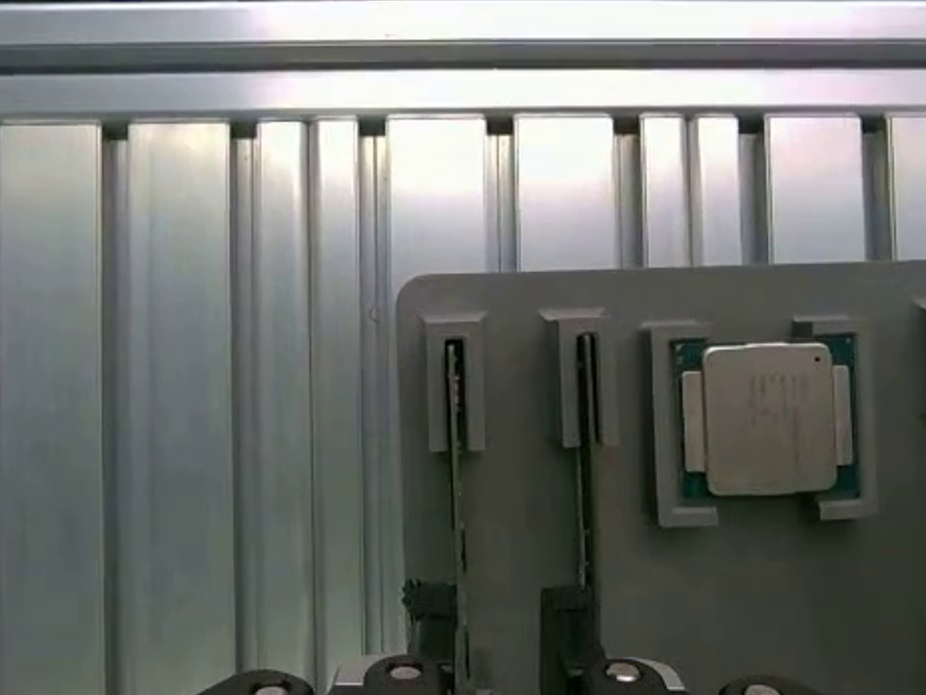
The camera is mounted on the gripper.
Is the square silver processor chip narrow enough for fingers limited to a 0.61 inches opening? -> no
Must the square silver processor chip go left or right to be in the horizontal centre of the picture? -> left
